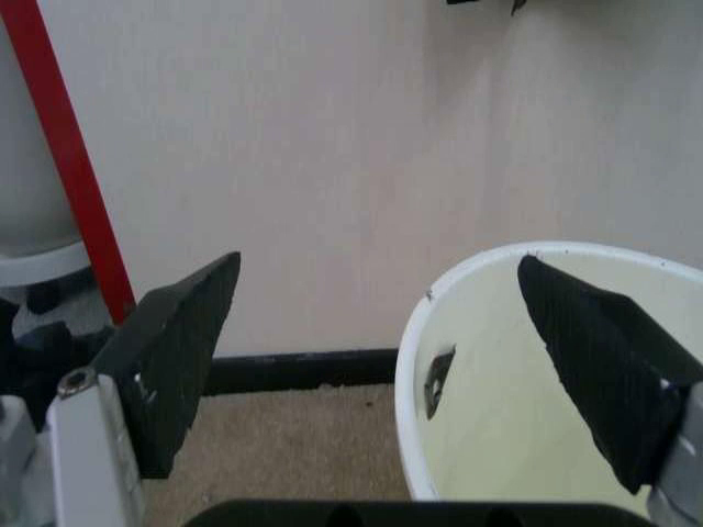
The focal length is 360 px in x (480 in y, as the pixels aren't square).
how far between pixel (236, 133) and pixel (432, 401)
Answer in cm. around 31.2 centimeters
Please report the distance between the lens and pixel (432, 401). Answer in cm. around 27.3 centimeters
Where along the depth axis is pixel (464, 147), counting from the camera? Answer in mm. around 423 millimeters
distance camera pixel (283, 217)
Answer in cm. around 46.0 centimeters
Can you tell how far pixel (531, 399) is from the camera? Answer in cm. around 30.6 centimeters
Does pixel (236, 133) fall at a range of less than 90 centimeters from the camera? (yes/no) yes
